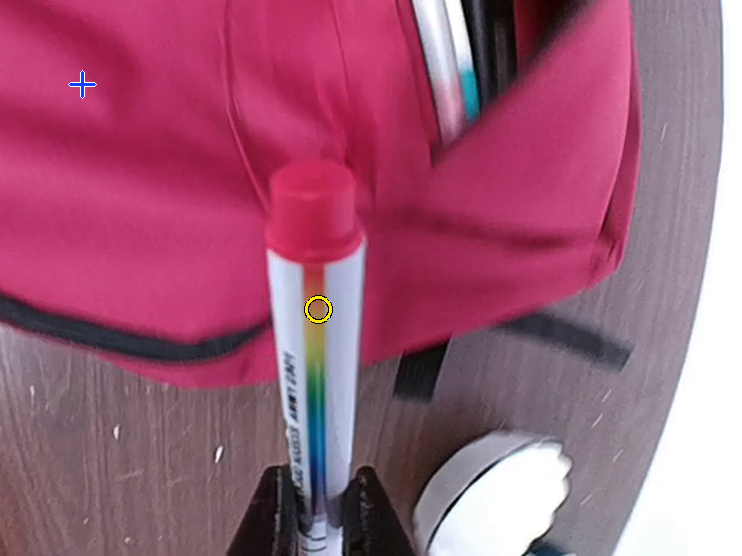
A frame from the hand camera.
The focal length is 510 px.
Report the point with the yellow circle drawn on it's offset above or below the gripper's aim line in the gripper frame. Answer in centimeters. up by 5.3
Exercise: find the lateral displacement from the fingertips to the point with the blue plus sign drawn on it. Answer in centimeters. left by 7.6
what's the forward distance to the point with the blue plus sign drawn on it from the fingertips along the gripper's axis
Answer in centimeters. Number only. 9.1
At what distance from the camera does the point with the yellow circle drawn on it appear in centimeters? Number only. 5.9
